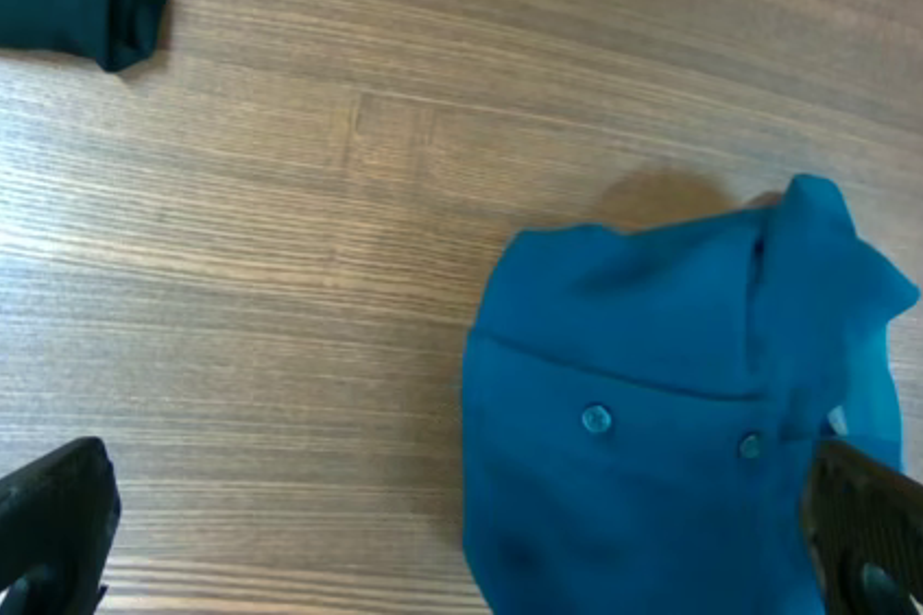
the blue cloth at [673, 343] L-R distance from jaws: right 92 mm
the button at [596, 417] side-to-side offset from the gripper axis: right 57 mm
gripper advance to level with the blue cloth at [673, 343]: 185 mm
the button at [596, 417] forward distance from tips along the gripper's pointing direction: 162 mm
